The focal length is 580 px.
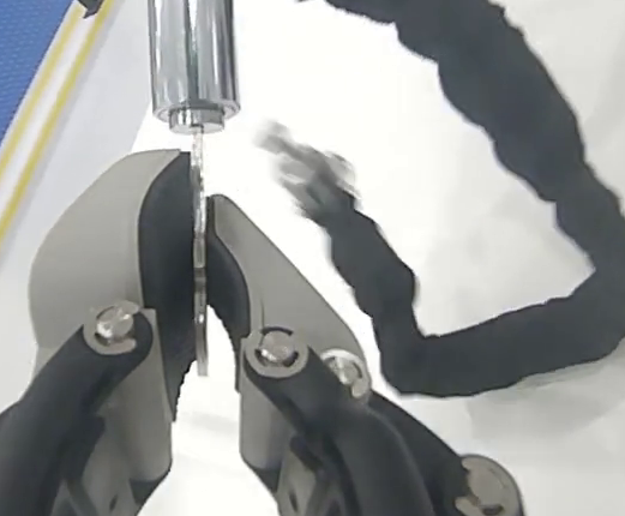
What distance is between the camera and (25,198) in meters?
2.324

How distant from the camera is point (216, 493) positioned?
0.380 m

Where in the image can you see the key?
(200,306)

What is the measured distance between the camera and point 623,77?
1.205ft

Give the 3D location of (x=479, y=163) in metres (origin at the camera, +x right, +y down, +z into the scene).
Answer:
(0.106, -0.061, 0.391)

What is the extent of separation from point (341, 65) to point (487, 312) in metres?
0.253

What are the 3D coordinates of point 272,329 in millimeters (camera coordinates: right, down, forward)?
(-7, 12, 99)

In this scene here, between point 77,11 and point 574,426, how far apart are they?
319.5 cm

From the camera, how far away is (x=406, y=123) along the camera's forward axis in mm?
432

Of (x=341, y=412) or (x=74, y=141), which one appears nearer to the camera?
(x=341, y=412)

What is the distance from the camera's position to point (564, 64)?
1.279 ft

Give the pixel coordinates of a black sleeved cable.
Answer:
(523, 117)

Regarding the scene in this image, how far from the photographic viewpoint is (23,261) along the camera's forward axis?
212.8 centimetres

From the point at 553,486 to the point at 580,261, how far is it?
116 mm

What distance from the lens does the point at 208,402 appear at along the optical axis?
16.36 inches

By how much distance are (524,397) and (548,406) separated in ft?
0.038

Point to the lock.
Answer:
(187, 15)

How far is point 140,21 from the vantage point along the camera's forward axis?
2.393 meters
